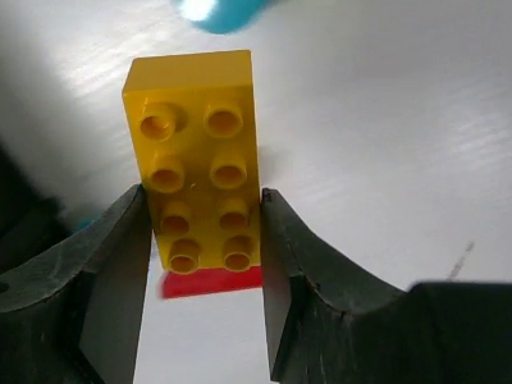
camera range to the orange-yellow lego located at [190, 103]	12.3 centimetres
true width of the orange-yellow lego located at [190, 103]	3.1 centimetres
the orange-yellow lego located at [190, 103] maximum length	6.3 centimetres
